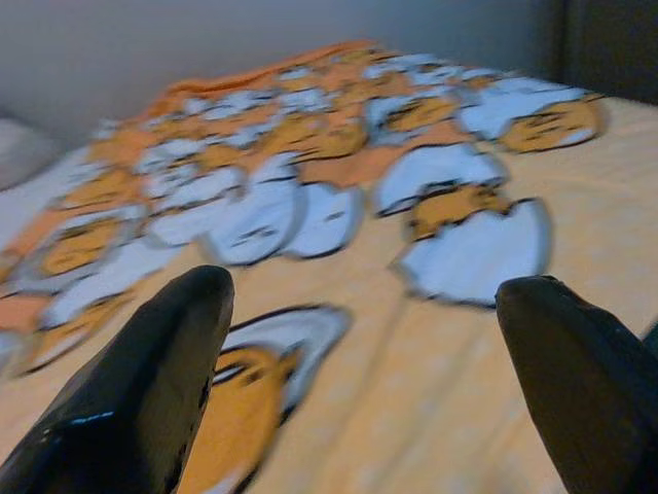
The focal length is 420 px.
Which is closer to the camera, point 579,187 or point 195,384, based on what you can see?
point 195,384

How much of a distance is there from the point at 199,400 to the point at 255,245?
331mm

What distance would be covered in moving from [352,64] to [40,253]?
0.711 metres

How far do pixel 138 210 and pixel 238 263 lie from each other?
0.291 meters

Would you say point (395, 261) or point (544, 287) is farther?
point (395, 261)

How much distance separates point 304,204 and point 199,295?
0.366 meters

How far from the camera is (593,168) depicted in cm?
37.2

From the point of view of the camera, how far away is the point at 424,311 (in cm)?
29.6

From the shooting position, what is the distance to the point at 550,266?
0.296 metres

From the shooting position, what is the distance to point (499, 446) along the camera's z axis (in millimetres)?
215

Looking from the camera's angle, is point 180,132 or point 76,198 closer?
point 76,198

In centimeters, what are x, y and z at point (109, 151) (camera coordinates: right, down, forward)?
(-47.2, -20.5, 88.3)

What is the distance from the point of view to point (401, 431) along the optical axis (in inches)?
9.14

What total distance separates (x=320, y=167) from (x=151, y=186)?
1.041ft

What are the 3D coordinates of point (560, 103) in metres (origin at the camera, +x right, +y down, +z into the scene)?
(0.276, -0.174, 0.498)

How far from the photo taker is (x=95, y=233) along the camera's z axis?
574 millimetres

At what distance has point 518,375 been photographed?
9.4 centimetres

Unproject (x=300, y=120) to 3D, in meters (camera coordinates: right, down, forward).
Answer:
(-0.054, -0.223, 0.731)

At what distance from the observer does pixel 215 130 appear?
826 mm

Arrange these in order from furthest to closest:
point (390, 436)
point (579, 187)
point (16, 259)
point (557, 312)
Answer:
point (16, 259), point (579, 187), point (390, 436), point (557, 312)

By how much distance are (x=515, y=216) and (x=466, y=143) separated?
0.152m

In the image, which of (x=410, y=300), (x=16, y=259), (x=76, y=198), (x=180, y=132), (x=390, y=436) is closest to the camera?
(x=390, y=436)

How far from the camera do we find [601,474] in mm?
66
